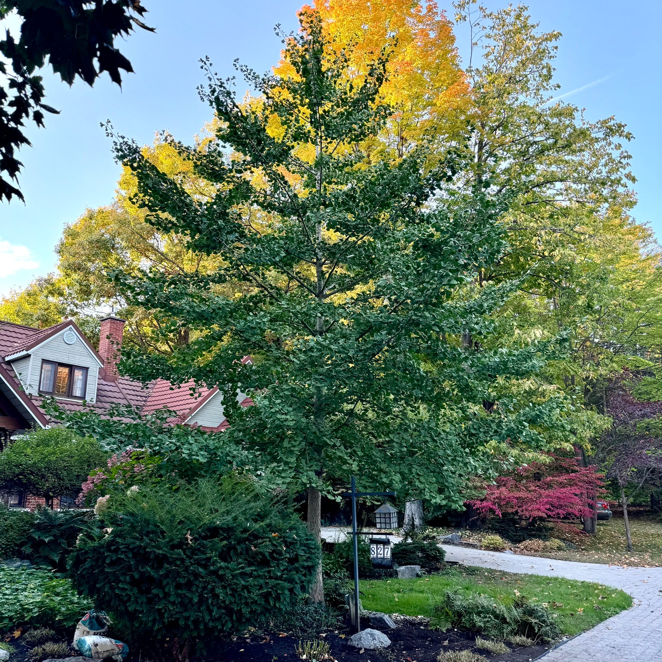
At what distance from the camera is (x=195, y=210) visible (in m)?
6.85

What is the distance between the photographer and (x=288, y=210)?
25.4 ft

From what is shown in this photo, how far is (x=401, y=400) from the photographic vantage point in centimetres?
716

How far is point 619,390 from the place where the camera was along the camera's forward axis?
18.7 meters

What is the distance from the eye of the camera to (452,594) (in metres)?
7.30

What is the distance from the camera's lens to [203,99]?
7340mm

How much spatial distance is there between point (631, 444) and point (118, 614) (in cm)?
1614

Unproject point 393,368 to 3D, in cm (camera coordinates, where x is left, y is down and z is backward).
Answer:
(-73, 44, -647)

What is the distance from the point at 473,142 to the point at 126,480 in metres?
13.3

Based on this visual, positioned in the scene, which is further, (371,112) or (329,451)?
(371,112)

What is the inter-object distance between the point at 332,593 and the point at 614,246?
37.2 feet

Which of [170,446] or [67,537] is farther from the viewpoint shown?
[67,537]

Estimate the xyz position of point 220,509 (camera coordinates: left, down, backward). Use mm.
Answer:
(1056, 1709, -5258)

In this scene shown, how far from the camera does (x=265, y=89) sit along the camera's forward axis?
8.13 metres

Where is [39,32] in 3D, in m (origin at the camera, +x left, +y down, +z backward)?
(1.61, -1.65, -3.03)

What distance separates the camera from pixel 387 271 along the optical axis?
6949 mm

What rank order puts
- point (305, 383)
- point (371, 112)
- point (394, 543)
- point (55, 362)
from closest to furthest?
point (305, 383)
point (371, 112)
point (394, 543)
point (55, 362)

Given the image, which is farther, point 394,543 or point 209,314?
point 394,543

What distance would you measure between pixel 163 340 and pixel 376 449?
16.5 metres

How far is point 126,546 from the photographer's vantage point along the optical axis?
15.8ft

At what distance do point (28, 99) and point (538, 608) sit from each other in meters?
7.57

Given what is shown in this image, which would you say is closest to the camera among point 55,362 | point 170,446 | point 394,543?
point 170,446

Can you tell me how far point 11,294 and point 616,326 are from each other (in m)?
34.3
